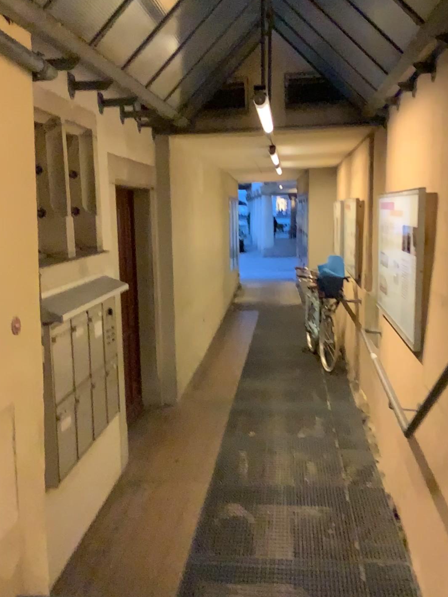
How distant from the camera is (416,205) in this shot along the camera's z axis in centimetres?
372

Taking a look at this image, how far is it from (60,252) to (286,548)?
83.4 inches

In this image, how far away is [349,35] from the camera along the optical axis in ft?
13.1

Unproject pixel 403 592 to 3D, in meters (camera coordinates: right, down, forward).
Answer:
(0.89, 1.46, 3.31)

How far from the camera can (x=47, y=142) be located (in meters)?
3.88

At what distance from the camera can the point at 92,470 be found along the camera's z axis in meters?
4.07

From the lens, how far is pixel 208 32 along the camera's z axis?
14.7 feet

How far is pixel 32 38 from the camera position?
2.65m

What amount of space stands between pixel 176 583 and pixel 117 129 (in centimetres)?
299

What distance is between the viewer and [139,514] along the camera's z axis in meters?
4.16

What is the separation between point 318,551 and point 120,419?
175cm

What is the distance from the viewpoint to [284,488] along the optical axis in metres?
4.55

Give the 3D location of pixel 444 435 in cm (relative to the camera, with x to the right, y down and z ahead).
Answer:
(97, 60, 296)

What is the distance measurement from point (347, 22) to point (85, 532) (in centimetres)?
335

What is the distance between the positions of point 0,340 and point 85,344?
1.30 metres

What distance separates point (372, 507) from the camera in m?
4.24

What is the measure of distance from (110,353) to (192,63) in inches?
84.3

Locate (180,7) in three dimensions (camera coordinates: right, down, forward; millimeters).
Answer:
(-248, -1638, 3777)
